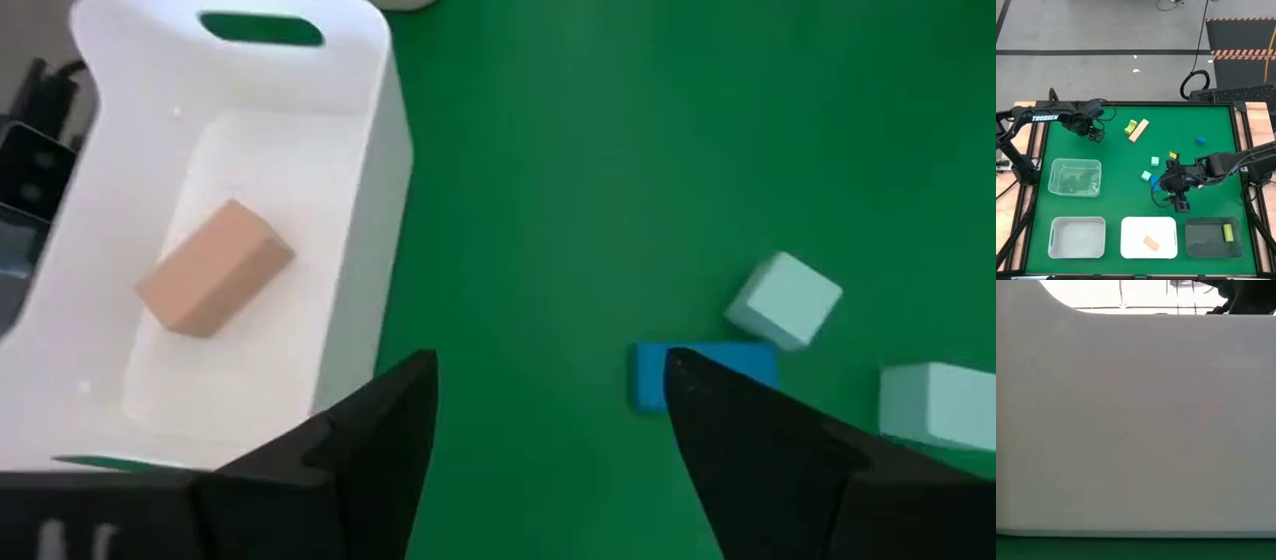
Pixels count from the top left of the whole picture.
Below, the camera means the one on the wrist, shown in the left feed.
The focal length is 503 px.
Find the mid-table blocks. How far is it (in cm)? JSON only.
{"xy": [651, 377], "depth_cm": 21.8}
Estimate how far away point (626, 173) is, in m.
0.260
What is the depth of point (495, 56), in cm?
28.6
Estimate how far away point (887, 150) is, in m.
0.251
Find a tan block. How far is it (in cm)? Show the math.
Position in the image: (212, 270)
Endpoints: (161, 322), (267, 223)
Apparent size = sqrt((267 - 161)^2 + (322 - 223)^2) = 145 px
Physical size ≈ 6.2 cm
Depth = focal length * physical size / apparent size = 503 * 6.2 / 145 = 21.5 cm
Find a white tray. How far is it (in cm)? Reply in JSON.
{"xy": [235, 94], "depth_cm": 26.6}
